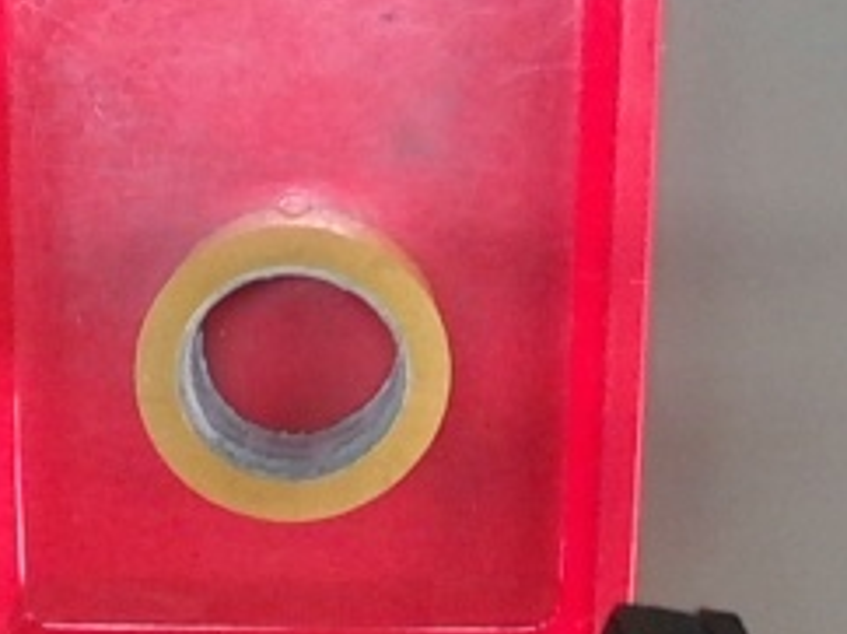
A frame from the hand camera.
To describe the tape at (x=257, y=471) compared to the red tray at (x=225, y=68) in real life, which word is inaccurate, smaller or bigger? bigger
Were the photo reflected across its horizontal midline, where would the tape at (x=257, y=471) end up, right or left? left
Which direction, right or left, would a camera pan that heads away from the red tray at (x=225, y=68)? right
